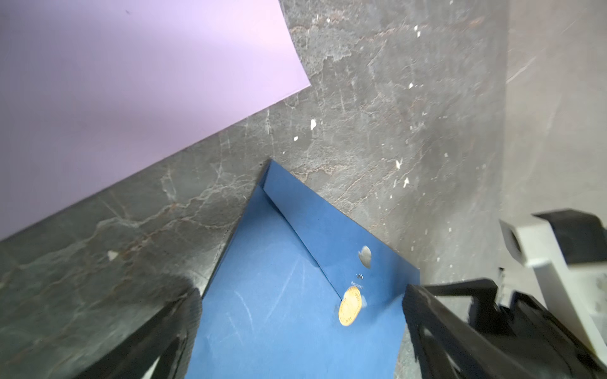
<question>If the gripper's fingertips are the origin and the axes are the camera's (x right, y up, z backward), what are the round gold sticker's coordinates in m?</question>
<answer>(0.037, -0.041, -0.071)</answer>
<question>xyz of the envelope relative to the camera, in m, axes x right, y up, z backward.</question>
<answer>(-0.017, -0.080, -0.121)</answer>
